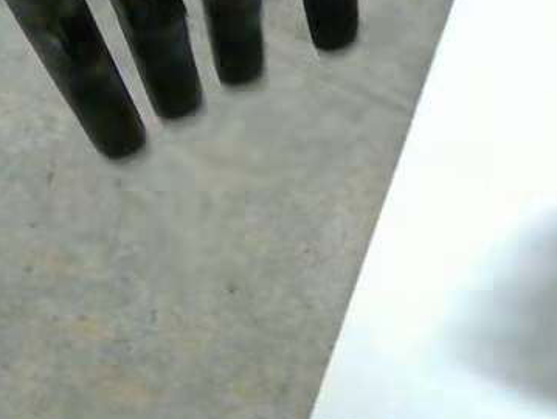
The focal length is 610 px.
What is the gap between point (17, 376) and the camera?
48.0 cm

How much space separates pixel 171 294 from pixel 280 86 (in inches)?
7.73

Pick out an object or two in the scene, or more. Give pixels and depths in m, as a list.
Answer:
- floor (83,328): 0.490 m

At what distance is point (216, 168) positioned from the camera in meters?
0.517

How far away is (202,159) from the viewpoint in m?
0.515

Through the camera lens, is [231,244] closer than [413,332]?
No

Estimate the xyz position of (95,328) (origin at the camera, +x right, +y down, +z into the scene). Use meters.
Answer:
(-0.144, 0.095, 0.492)

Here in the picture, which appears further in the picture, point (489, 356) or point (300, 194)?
point (300, 194)

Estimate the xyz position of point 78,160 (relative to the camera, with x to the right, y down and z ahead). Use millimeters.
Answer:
(-154, -37, 499)

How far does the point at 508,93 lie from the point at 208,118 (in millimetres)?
248

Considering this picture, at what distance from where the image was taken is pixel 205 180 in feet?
1.688

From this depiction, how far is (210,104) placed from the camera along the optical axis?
51.9 cm

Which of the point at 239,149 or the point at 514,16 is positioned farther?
the point at 239,149

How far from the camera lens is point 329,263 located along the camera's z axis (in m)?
0.528

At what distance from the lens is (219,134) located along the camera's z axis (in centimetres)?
51.9

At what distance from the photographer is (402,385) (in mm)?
355

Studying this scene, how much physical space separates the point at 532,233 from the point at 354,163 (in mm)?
267

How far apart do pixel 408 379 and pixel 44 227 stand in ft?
0.999
